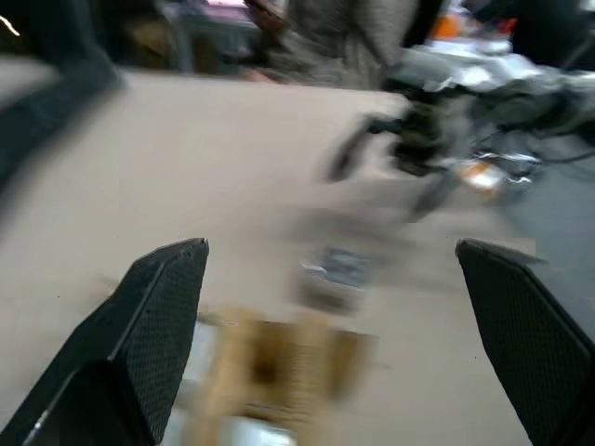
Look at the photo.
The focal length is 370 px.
Input: Which is at less depth: the surface at (311, 344) or the surface at (113, 69)?
Output: the surface at (311, 344)
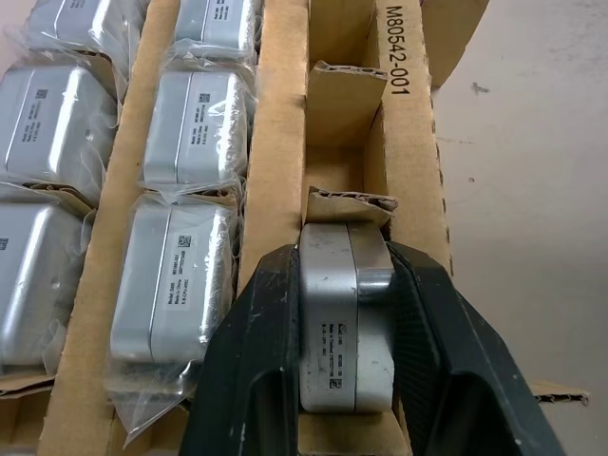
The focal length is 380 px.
Input: Which is at less depth: the surface at (396, 324) or the surface at (334, 181)?
Output: the surface at (396, 324)
